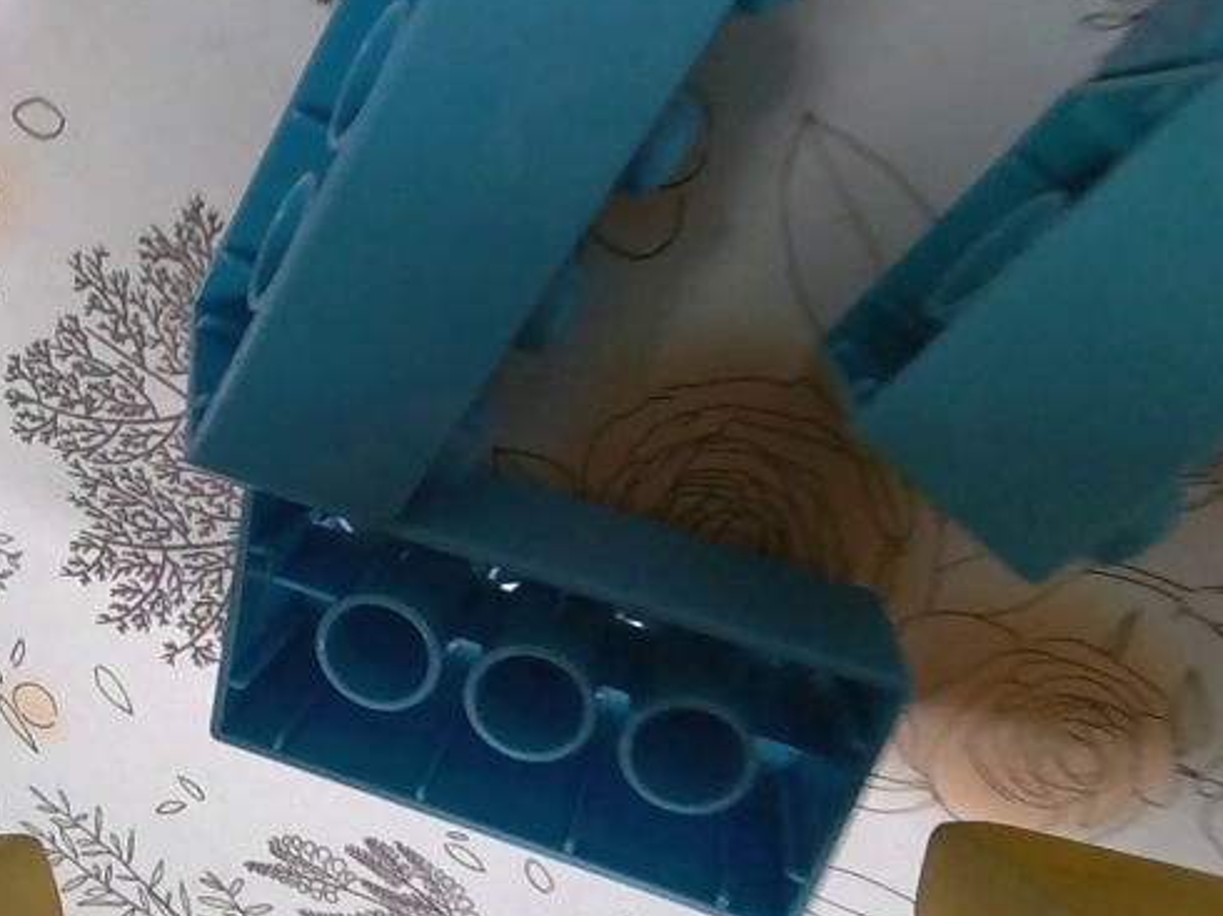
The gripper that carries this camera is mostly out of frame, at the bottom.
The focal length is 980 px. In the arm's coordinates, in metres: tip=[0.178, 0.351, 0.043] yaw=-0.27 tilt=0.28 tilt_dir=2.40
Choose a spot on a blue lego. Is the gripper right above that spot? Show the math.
Blue lego: pixel (645, 702)
Spot straight below the gripper: (506, 827)
Offset right in the image ≈ 0.013 m
Offset up in the image ≈ 0.016 m
Image right, in the arm's axes = (cos(yaw), sin(yaw)) = (cos(-0.27), sin(-0.27)) = (0.964, -0.267)
Image up, in the arm's axes = (-sin(yaw), cos(yaw)) = (0.267, 0.964)
Move = offset right · image right + offset up · image up = 0.013 · (0.964, -0.267) + 0.016 · (0.267, 0.964) = (0.017, 0.012) m
Target = tip + move = (0.178, 0.351) + (0.017, 0.012) = (0.195, 0.363) m
Length of the move = √(0.017² + 0.012²) = 0.021 m
Lined up (within 0.02 m)? 0.021 ≥ 0.02, so no
